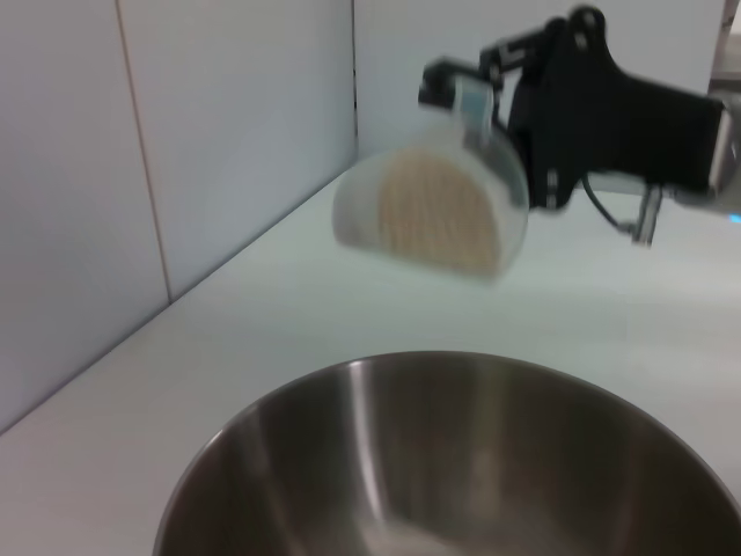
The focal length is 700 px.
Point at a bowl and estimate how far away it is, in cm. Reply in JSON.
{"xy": [400, 454], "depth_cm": 36.6}
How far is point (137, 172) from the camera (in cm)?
54.3
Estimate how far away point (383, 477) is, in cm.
36.6
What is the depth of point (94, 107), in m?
0.49
